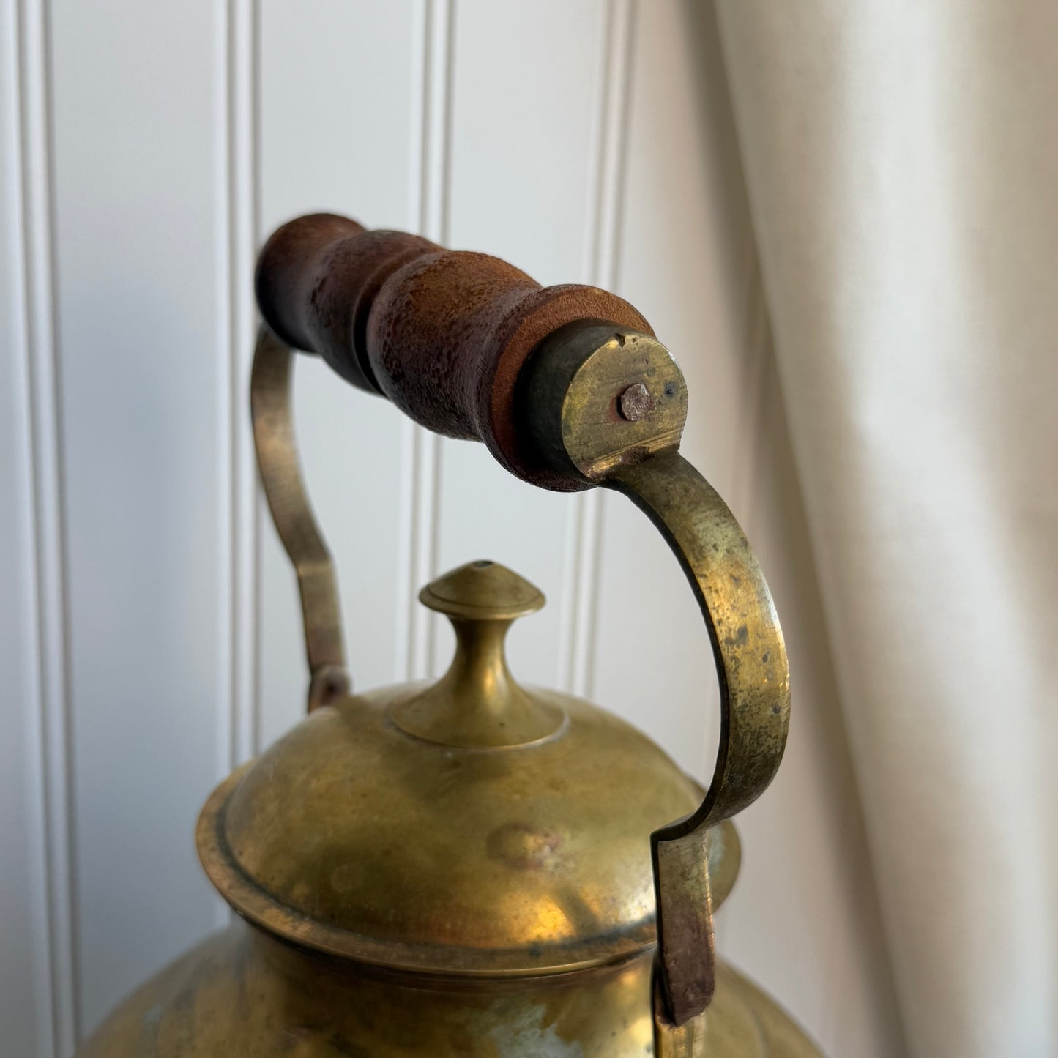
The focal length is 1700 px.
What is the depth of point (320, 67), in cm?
47.1
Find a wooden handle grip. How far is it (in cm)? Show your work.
Pixel: (425, 325)
Endpoints: (259, 258), (649, 332)
Size in pixels = √((649 − 259)² + (332 − 258)²) = 397 px
Real size ≈ 7.5 cm
Distance from the camera = focal length × real size / size in pixels = 1700 × 7.5 / 397 = 32.1 cm
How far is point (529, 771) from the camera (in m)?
0.355
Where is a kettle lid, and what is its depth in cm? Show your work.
Pixel: (456, 816)
Endpoints: (198, 832), (697, 799)
Size in pixels = √((697 − 198)² + (832 − 799)²) = 500 px
Real size ≈ 10.3 cm
Distance from the camera = focal length × real size / size in pixels = 1700 × 10.3 / 500 = 35.0 cm
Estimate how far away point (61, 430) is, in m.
0.477
